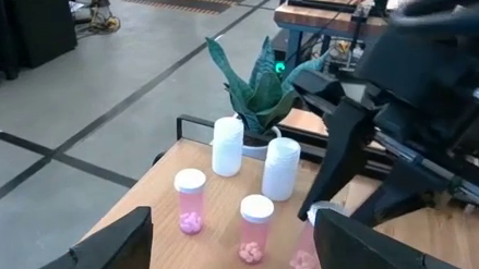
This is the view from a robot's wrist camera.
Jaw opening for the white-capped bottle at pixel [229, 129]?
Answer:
roughly 0.032 m
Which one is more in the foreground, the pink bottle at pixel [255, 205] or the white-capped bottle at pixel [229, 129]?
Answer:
the pink bottle
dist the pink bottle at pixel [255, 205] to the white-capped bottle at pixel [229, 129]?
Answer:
roughly 0.114 m
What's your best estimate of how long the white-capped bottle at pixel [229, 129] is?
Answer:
roughly 0.064 m
